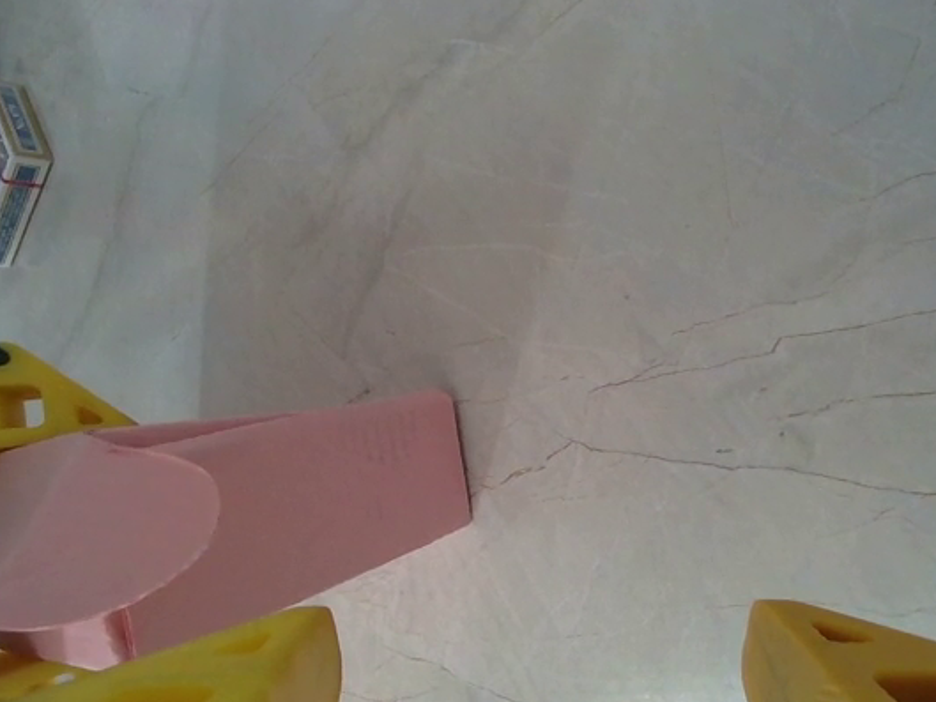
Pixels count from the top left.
Would moving the gripper 10 cm in its pointing direction leave it still before the small packet? Answer: yes
Relative to where the hand is now, is the small packet left or right? Tell me briefly. Answer: Hmm, left.
As seen by the hand camera, should the hand move up or down to line up on the small packet? Tell me briefly. Answer: Direction: up.
